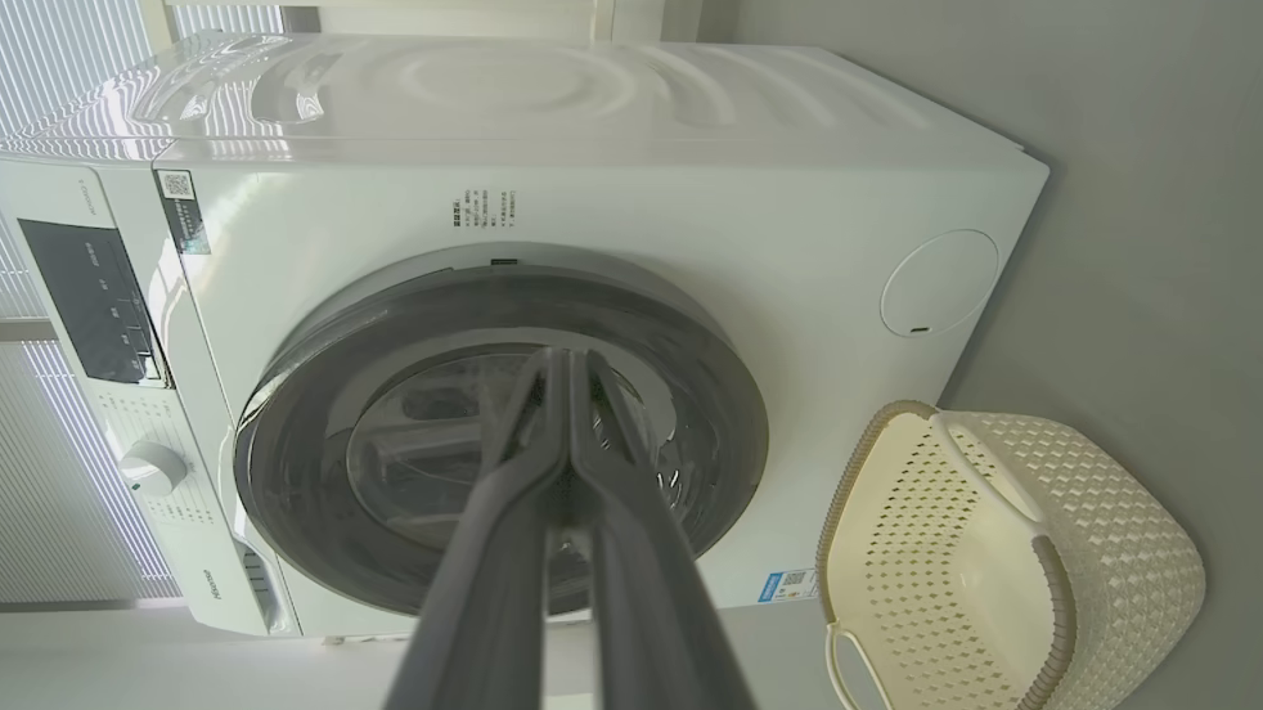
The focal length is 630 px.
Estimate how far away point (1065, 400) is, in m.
0.513
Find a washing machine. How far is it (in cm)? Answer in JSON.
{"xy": [331, 215], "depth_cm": 46.3}
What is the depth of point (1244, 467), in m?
0.381
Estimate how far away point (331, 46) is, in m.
0.742
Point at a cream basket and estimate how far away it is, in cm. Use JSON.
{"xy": [1011, 569], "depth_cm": 57.8}
